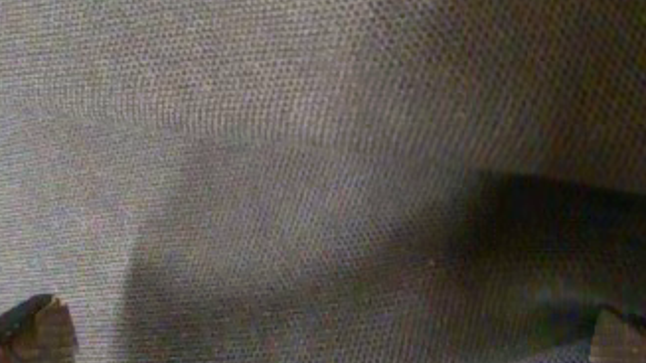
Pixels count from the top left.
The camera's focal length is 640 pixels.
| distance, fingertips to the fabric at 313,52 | 0.042 m |
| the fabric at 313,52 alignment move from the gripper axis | left 0.003 m, up 0.037 m |
